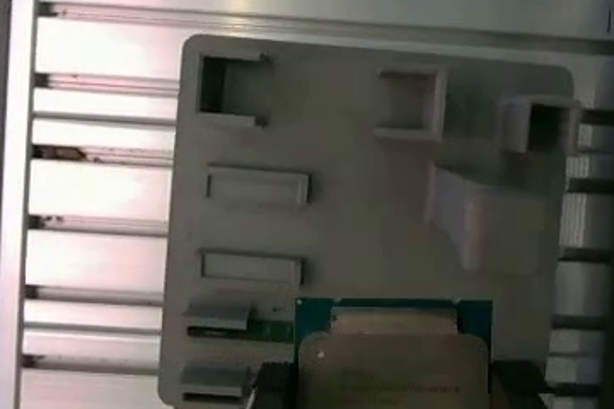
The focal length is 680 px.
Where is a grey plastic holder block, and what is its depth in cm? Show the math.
Location: (347, 172)
Endpoints: (171, 220), (557, 250)
Apparent size = sqrt((557 - 171)^2 + (250 - 220)^2) = 387 px
Real size ≈ 21.6 cm
Depth = focal length * real size / apparent size = 680 * 21.6 / 387 = 38.0 cm
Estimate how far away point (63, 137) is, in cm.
37.6
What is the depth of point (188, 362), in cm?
37.4
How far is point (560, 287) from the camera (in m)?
0.39
